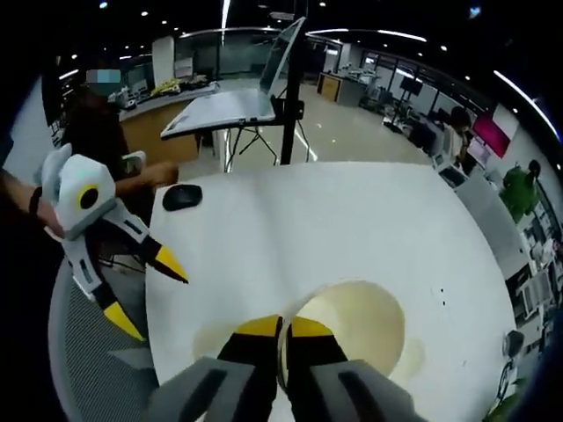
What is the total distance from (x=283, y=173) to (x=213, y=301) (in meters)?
0.356

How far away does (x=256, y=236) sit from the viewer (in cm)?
34.9

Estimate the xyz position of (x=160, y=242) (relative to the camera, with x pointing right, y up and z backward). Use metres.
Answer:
(-0.247, -0.036, -0.313)

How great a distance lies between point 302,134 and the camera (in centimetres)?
214.6

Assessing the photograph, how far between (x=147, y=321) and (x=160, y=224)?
207 millimetres

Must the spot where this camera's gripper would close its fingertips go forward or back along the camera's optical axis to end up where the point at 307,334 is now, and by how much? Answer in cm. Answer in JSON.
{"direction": "back", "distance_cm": 4.2}

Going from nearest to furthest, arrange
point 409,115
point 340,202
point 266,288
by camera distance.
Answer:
1. point 266,288
2. point 340,202
3. point 409,115

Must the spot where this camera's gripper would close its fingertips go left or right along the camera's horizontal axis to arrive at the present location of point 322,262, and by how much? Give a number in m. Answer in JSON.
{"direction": "right", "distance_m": 0.062}

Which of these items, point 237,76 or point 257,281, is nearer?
point 257,281

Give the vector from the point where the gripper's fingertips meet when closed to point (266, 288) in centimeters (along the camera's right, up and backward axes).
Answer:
(-3.8, -5.1, -16.1)

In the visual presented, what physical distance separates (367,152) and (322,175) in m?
2.040

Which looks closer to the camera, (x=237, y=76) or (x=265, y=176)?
(x=265, y=176)

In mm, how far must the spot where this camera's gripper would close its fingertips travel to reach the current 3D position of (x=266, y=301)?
168

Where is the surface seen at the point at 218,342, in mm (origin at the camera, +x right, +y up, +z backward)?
(-97, -179, -225)

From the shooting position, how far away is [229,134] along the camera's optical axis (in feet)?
6.658

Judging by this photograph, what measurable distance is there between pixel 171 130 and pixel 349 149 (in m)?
2.176

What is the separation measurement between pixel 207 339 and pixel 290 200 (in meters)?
0.332

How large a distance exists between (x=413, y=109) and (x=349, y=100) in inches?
61.49

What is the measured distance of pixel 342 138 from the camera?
2.230 m

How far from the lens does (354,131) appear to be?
248.8 cm

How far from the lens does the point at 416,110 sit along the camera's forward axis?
9.008 ft

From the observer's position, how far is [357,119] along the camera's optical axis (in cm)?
299.7

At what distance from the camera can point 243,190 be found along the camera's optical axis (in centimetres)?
42.3

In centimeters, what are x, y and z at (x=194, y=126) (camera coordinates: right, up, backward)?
(-19.4, 21.7, -33.2)

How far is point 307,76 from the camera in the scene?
13.356ft

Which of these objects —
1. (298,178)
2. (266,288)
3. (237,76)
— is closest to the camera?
(266,288)

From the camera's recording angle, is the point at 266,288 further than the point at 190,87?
No
